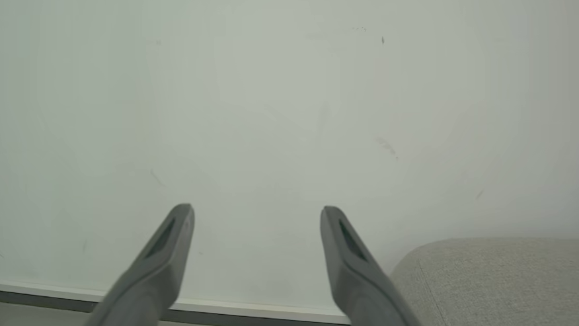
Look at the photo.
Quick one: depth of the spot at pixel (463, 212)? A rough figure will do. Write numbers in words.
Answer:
fifty-eight centimetres
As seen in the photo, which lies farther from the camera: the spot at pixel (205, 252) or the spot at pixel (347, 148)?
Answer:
the spot at pixel (205, 252)
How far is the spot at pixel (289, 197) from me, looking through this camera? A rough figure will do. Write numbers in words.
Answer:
sixty centimetres
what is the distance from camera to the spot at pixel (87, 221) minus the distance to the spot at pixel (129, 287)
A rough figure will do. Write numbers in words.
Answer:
fifty-eight centimetres
